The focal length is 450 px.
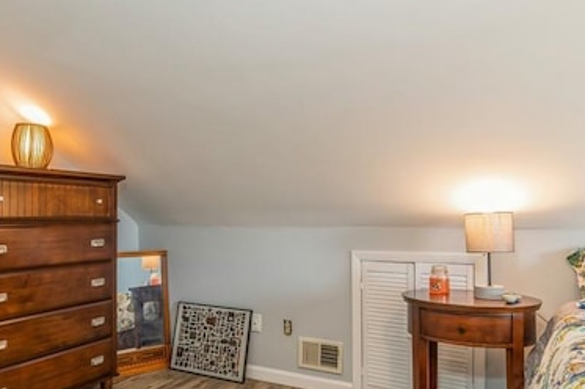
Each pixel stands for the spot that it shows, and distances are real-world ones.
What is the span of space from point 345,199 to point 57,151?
77.9 inches

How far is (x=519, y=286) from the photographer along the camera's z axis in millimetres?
2205

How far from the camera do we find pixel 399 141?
204 cm

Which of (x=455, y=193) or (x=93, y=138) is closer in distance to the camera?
(x=455, y=193)

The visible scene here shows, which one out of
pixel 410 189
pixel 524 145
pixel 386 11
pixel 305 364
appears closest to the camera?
pixel 386 11

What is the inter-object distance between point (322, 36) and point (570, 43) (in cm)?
84

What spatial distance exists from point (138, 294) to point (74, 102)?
135cm

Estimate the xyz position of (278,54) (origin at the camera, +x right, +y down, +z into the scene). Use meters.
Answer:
(-0.05, -0.55, 1.84)

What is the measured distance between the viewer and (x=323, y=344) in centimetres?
271

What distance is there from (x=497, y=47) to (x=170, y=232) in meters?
2.59

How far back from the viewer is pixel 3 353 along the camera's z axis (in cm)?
211

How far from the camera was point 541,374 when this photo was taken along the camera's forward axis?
1543mm

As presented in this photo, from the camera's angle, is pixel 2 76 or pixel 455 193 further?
pixel 2 76

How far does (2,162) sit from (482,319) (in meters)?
2.85

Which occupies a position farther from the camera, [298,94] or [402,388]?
[402,388]

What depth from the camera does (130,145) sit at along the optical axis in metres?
2.71

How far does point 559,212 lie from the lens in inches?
81.4

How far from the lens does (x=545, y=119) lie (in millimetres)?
1746

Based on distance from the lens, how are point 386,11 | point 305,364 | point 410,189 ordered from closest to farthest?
point 386,11
point 410,189
point 305,364

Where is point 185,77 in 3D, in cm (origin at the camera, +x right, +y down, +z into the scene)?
(-47, -52, 208)

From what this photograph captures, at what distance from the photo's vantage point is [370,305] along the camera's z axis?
2.55 metres

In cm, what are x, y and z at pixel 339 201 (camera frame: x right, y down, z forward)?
(27, 5, 252)

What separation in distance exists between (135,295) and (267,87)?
1.92 meters
